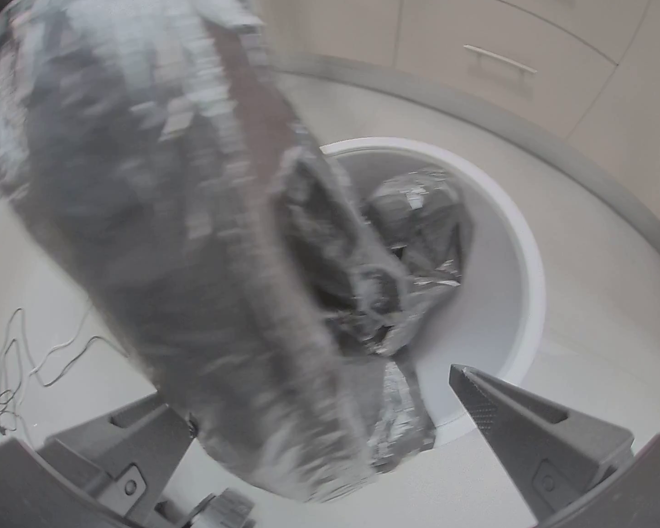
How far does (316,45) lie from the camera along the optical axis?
482 millimetres

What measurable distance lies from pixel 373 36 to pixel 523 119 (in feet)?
1.324

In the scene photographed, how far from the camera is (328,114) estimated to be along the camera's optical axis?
559mm

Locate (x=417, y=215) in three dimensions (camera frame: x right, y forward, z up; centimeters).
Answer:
(6.0, 15.4, 3.3)

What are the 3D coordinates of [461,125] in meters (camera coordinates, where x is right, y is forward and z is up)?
(0.355, 0.522, 0.370)

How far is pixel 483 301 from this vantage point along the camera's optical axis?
0.622 feet

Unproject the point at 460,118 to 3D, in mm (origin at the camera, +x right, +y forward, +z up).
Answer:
(363, 532, 399)

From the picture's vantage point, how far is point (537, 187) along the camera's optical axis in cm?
44.2

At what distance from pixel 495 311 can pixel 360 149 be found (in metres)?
0.177

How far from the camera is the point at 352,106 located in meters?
0.566

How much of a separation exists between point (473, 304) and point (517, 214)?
0.093 metres

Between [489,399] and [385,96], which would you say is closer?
[489,399]

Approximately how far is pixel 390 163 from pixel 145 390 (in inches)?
21.18

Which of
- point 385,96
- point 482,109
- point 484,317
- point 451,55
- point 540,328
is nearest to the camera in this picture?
point 540,328

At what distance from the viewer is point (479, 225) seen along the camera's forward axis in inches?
7.30

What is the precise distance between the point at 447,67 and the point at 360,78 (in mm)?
280

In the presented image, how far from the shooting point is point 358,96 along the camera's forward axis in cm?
58.3

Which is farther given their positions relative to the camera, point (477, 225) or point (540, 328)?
point (477, 225)

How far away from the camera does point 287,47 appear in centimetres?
51.5

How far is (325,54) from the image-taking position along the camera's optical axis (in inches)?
19.69

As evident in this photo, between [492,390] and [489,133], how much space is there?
705 millimetres

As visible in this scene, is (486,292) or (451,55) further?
(451,55)

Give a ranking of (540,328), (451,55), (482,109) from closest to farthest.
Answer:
(540,328), (451,55), (482,109)
